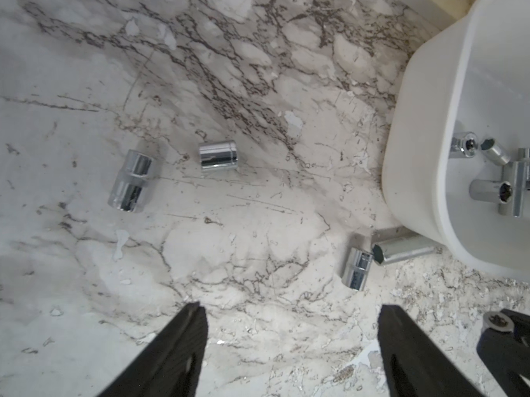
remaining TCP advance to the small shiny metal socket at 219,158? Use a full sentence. Ignoring sideways offset, the small shiny metal socket at 219,158 is ahead of the fingertips along the gripper's pointing direction by 7.3 centimeters.
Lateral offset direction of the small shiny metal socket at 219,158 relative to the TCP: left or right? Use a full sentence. The lateral correction needed for the small shiny metal socket at 219,158 is to the left.
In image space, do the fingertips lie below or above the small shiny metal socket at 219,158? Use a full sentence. The fingertips appear below the small shiny metal socket at 219,158 in the camera image.
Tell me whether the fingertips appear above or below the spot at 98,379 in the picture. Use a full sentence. The fingertips appear above the spot at 98,379 in the picture.
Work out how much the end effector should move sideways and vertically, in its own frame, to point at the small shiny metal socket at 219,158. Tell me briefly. You'd move 4.1 centimeters to the left and 2.5 centimeters up.
